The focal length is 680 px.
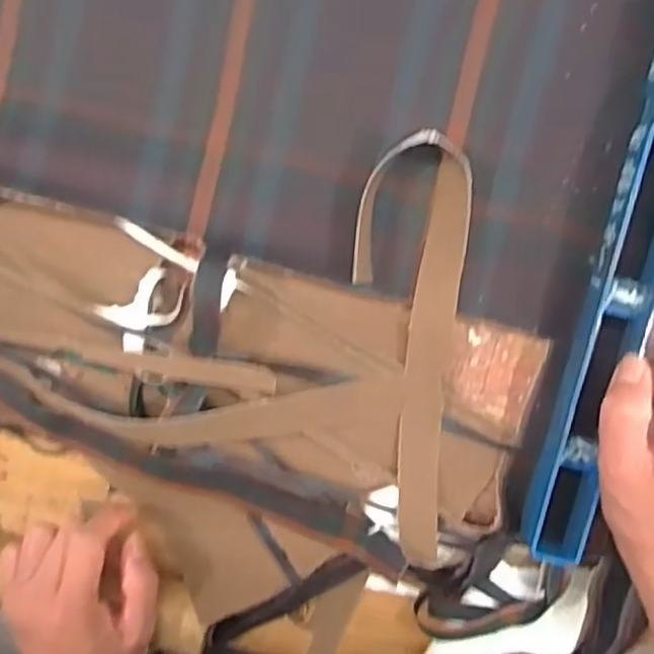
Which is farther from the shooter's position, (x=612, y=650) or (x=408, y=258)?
(x=612, y=650)

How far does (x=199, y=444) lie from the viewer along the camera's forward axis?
16.83 inches

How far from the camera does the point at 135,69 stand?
1.330ft

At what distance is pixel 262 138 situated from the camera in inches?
15.84

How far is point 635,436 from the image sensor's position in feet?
1.18

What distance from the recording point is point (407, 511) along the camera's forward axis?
421 mm

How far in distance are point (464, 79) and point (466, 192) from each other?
0.07 meters

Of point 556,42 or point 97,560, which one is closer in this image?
point 556,42

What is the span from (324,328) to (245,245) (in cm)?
6.8

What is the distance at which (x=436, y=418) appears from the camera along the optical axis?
1.370 ft

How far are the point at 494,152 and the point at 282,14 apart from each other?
0.475 feet

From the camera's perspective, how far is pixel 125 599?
43.4 centimetres

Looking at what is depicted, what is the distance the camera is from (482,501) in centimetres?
43.4

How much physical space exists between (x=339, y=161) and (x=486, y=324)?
13.2 centimetres

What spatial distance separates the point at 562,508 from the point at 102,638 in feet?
0.97

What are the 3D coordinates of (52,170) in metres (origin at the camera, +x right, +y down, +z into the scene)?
(-0.161, -0.092, 0.402)

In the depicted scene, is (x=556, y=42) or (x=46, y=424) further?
(x=46, y=424)

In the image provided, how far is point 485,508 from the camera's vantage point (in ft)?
1.42

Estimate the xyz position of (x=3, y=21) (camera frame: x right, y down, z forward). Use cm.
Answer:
(-19.4, -18.3, 41.0)

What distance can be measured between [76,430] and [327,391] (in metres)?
0.16

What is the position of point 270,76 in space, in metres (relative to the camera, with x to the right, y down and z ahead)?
(-0.033, -0.146, 0.399)
